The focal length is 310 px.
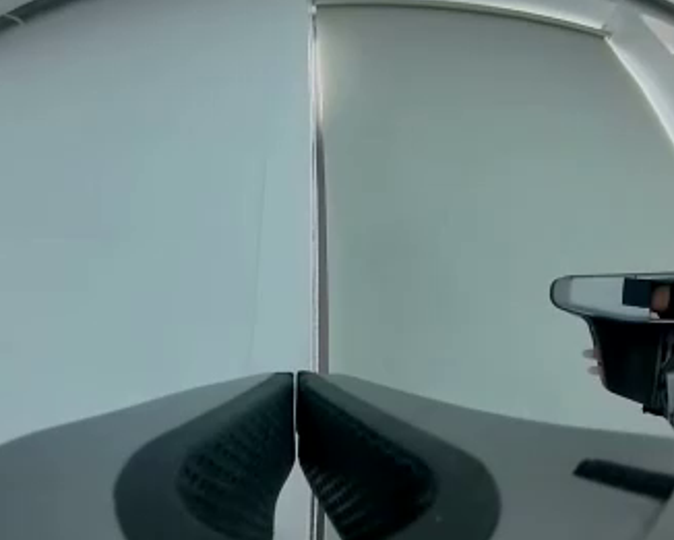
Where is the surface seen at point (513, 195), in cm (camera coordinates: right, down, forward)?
(53.0, -20.7, 86.3)

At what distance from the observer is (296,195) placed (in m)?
0.624

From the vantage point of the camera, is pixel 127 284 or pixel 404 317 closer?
pixel 127 284

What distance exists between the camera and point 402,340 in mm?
724

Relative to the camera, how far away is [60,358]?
50.4cm

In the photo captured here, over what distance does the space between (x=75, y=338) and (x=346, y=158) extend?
835mm

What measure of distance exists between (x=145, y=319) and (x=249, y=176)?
1.206 feet

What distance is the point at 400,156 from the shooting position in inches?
35.23

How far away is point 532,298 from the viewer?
765 mm

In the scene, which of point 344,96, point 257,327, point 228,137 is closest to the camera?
point 257,327

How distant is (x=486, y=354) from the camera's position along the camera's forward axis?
717 millimetres

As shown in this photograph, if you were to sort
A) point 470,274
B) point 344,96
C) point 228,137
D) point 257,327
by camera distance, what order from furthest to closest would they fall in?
point 344,96
point 470,274
point 228,137
point 257,327

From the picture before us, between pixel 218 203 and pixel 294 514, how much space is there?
0.591 meters

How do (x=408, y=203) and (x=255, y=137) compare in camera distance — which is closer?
(x=255, y=137)

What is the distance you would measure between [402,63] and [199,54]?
2.457 feet

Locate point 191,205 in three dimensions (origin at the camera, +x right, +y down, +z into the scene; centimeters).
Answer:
(-31.4, -13.4, 61.5)

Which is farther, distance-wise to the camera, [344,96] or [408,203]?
[344,96]

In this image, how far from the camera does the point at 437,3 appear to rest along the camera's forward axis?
1169mm

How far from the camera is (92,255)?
0.573 metres

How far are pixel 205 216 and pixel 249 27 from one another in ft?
2.377

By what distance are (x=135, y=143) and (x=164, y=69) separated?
318 millimetres

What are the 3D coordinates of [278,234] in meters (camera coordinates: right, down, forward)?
(-0.115, -0.068, 0.598)

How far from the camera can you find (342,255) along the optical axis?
0.791 metres
